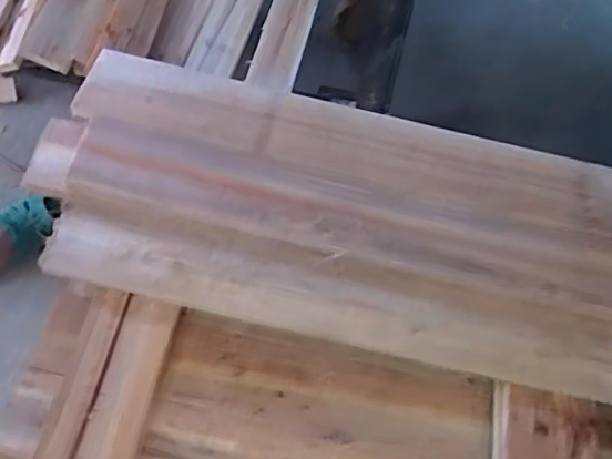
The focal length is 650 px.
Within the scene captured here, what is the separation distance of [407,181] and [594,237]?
0.166 metres

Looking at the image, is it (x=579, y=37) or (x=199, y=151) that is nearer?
(x=199, y=151)

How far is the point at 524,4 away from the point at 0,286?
118.2 cm

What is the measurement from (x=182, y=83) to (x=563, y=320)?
0.391 m

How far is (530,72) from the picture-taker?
1.492m

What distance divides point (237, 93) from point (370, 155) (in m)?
0.134

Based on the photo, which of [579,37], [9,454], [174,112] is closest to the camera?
[9,454]

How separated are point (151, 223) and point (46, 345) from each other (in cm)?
14.3

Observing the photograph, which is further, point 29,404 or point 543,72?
point 543,72

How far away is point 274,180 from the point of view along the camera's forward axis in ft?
1.857

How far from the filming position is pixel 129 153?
0.568 m

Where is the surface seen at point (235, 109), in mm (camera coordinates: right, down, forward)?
(-64, -109, 586)

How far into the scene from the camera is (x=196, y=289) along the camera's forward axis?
53.6 cm

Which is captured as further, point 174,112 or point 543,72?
point 543,72

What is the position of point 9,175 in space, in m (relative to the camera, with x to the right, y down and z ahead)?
(-0.521, -0.094, 1.126)

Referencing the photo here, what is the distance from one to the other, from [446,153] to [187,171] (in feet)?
0.751

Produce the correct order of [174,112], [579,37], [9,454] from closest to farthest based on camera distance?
[9,454] → [174,112] → [579,37]

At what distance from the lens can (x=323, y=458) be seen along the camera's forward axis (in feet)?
1.752

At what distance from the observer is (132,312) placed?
0.530 metres

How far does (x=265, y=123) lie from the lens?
0.584 meters

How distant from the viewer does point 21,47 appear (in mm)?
934

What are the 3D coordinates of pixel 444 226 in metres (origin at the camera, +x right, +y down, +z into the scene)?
(0.118, -0.002, 0.559)

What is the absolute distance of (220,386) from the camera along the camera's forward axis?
555 millimetres
